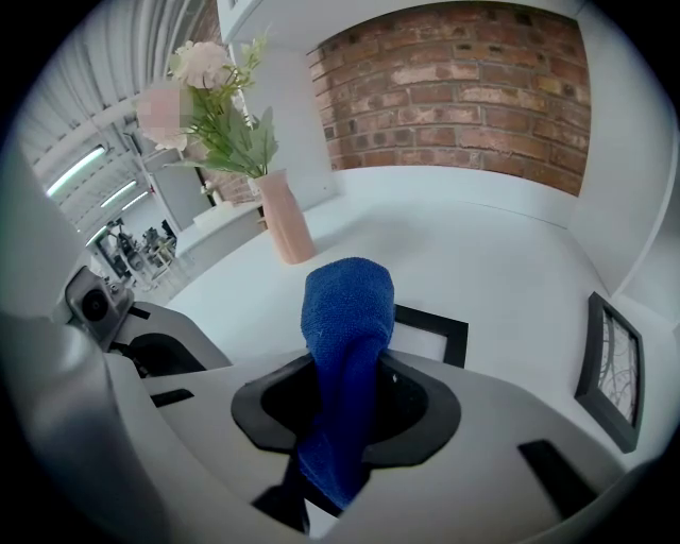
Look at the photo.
> Find the real distance, not the image one, between the white tabletop at (478, 245) and the cloth at (345, 309). In cm, please. Round it. Return JSON.
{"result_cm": 22}
> Find the distance between the cloth at (345, 309) and the camera. In cm, please. Round it. Return JSON.
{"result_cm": 9}
> Work out how far the white tabletop at (478, 245) is from the camera's viewpoint. In cm, please. Round it. Return JSON.
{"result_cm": 19}
> Need the closer of the spot at (255, 180) and the spot at (341, 370) to the camera. Return JSON.
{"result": "spot at (341, 370)"}
> Tell me the distance from the viewpoint to the spot at (440, 211). In cm, please. Round it. Return JSON.
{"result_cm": 29}
> Say the depth of the spot at (462, 260). In cm, please. Round it. Return JSON.
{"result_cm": 18}
> Guess how far the spot at (349, 417) is from the lens. In cm, please. Round it. Return JSON.
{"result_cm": 7}
